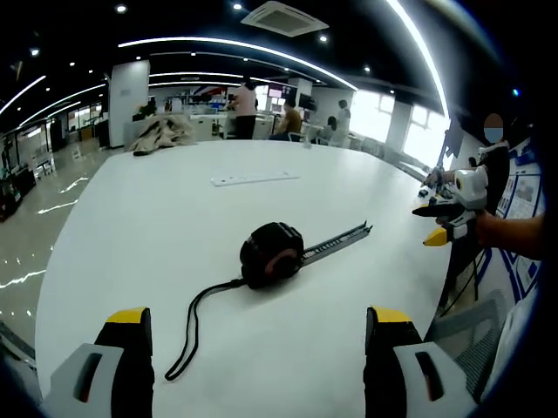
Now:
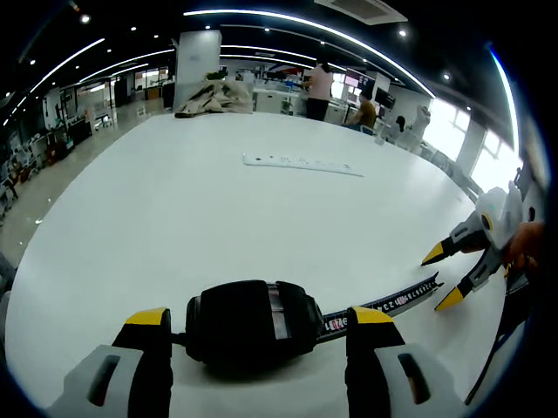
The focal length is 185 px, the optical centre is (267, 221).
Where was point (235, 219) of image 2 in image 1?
[230, 219]
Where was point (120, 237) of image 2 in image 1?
[153, 247]
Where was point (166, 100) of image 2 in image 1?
[103, 139]
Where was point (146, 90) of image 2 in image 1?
[80, 130]
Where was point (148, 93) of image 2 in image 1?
[82, 134]
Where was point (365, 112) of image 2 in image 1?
[291, 119]
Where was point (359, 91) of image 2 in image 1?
[283, 100]
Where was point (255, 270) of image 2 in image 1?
hidden
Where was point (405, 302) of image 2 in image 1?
[346, 239]
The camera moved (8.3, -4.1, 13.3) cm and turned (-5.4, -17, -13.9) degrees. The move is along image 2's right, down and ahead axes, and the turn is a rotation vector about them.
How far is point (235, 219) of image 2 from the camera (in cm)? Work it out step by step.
In image 1: (230, 219)
Lens distortion: small
Corrected for the turn = (230, 219) rotated by (5.4, 17, 13.9) degrees = (289, 200)
Shift in x = 289 - 235 = 54 px
Pixels from centre = 289 - 267 = 22 px
Depth = (focal length * move right - pixels from centre * move ahead) / shift = (185 * 8.3 - 22 * 13.3) / 54 = (1535.5 - 292.6) / 54 = 1242.9 / 54 = 23.0 cm
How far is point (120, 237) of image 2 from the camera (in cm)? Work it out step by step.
In image 1: (153, 247)
Lens distortion: too large to triangulate
Depth ~ 18.7 cm
